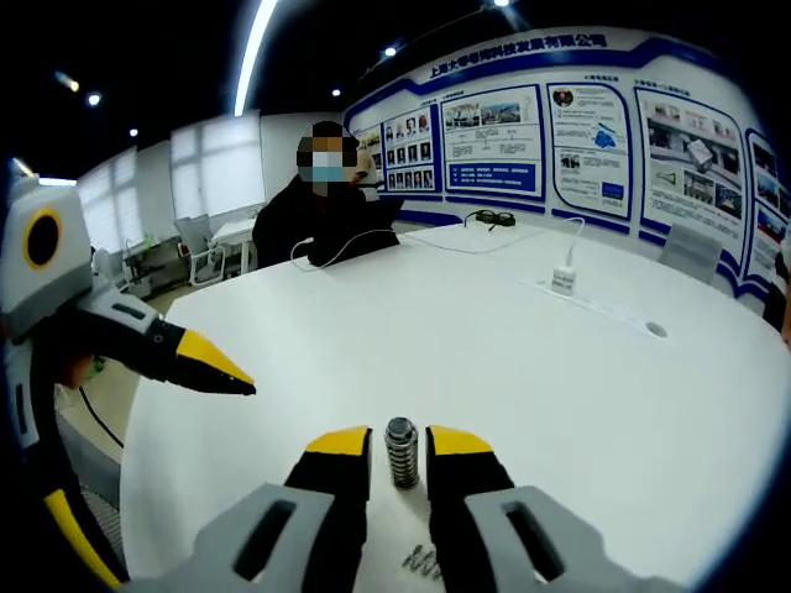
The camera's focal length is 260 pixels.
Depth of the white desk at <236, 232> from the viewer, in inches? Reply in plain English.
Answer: The z-distance from the camera to the white desk at <236, 232> is 62.0 in.
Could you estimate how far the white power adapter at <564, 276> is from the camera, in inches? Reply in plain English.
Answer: From the viewpoint of this photo, the white power adapter at <564, 276> is 12.9 in away.
